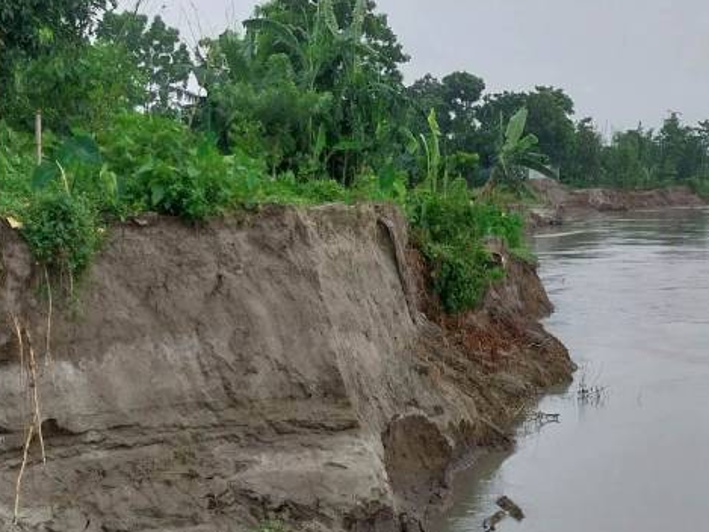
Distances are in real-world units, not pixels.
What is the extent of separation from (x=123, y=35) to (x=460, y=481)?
33.1ft

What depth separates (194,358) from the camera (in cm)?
706

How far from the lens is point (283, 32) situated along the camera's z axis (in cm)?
1296

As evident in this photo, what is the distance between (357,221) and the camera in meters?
9.48

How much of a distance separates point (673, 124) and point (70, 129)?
61.7 meters

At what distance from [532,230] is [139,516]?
35.6 metres

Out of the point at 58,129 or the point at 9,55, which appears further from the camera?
the point at 58,129

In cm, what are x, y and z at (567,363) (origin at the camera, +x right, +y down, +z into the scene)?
(277, 126, 1420)

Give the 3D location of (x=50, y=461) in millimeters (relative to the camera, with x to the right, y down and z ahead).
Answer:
(-1756, 1131, 6237)

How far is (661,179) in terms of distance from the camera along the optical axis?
218ft

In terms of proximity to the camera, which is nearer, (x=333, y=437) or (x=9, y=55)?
(x=333, y=437)

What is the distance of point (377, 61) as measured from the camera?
15.1 m

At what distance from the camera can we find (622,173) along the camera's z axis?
60.2m

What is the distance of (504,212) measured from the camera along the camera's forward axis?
1736 cm

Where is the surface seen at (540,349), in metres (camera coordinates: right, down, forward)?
(2.38, 1.07, 14.00)

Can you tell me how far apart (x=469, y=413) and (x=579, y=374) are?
423 centimetres

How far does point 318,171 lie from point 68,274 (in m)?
5.95

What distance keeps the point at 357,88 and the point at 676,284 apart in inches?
523

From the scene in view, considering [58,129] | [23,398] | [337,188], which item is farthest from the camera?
[58,129]

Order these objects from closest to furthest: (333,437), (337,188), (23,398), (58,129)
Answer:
(23,398) < (333,437) < (337,188) < (58,129)

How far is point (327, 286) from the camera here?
8125mm

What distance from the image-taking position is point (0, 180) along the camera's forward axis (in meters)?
7.56

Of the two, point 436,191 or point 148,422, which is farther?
point 436,191
